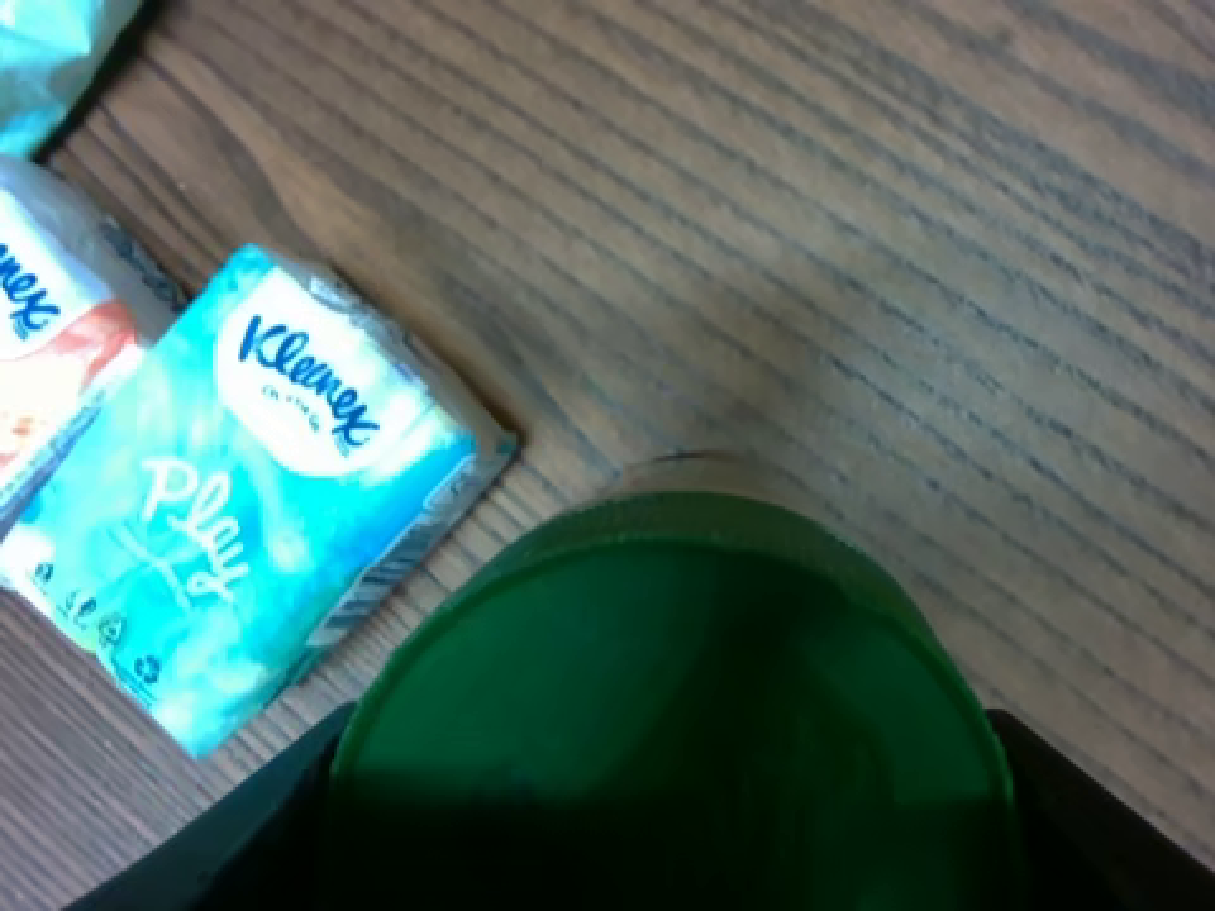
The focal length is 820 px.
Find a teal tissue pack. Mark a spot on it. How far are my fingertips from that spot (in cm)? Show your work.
Where the fingertips would meet: pixel (695, 753), depth: about 9.5 cm
Teal tissue pack: pixel (289, 454), depth: about 13.5 cm
Ahead = object depth - fingertip depth = 13.5 - 9.5 = 4.0 cm
Right of the fingertips: about -6.7 cm
Down from the fingertips: about -3.4 cm
Total distance = sqrt(ahead^2 + right^2 + down^2) = sqrt(4.0^2 + (-6.7)^2 + (-3.4)^2) = 8.5 cm
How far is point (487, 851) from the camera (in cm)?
7.1
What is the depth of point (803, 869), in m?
0.07
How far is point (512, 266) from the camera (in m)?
0.16
